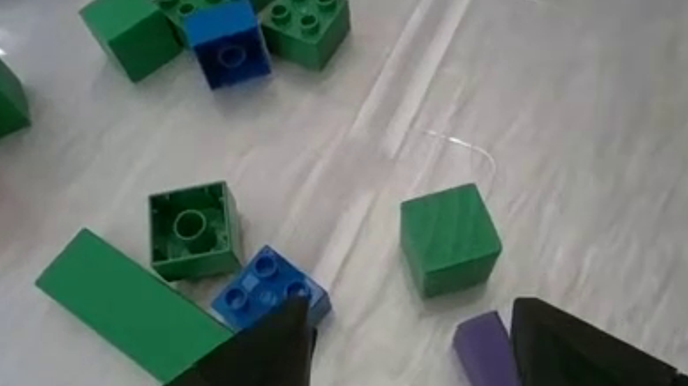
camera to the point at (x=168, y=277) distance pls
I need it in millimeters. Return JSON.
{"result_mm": 225}
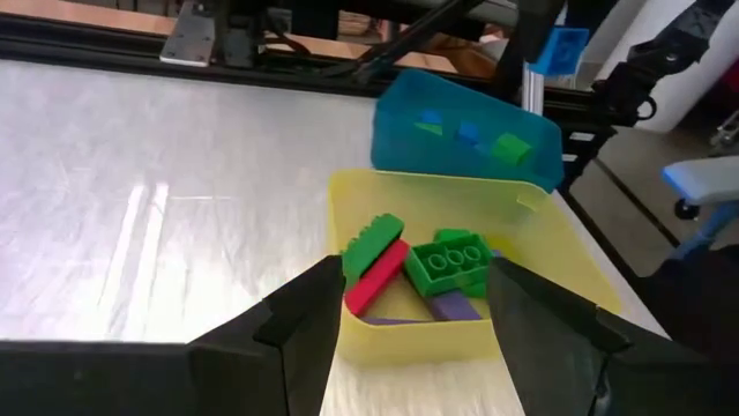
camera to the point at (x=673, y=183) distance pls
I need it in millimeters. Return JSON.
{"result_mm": 701}
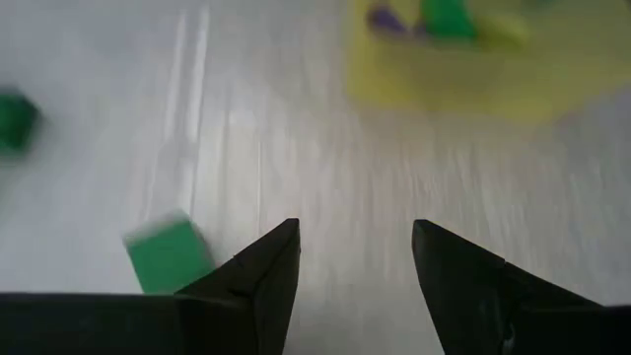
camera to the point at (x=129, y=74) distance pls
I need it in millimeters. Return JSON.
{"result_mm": 218}
